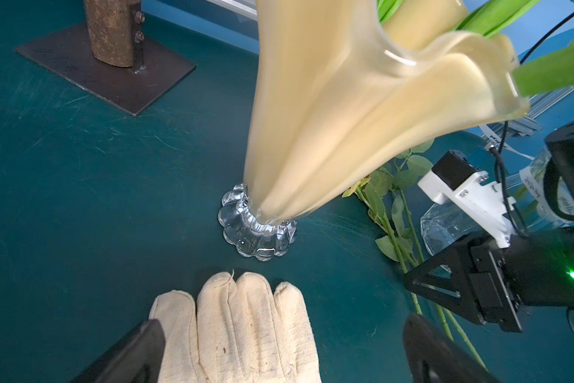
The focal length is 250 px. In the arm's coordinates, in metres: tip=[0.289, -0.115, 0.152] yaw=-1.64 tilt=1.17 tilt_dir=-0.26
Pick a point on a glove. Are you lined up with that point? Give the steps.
Glove: at (242, 315)
Where the gripper would land if lowered straight down: (219, 349)
Error right in the picture: about 0.016 m
Error up in the picture: about 0.022 m
Picture right, in the arm's axes = (cos(yaw), sin(yaw)) = (cos(-1.64), sin(-1.64)) = (-0.069, -0.998)
Picture up, in the arm's axes = (-sin(yaw), cos(yaw)) = (0.998, -0.069)
Move = error right * picture right + error up * picture up = 0.016 * (-0.069, -0.998) + 0.022 * (0.998, -0.069) = (0.021, -0.017) m
Target = tip + move = (0.289, -0.115) + (0.021, -0.017) = (0.310, -0.132) m
Length of the move = sqrt(0.021^2 + (-0.017)^2) = 0.027 m
Lined up (within 0.02 m)? 0.027 >= 0.02, so no
